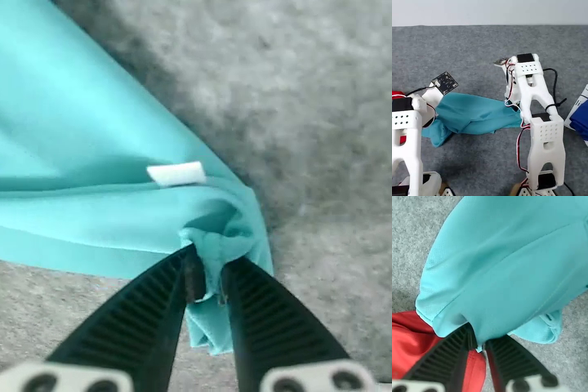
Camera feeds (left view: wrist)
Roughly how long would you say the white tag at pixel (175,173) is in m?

Around 0.018 meters

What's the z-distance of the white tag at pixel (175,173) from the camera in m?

Around 0.116 meters

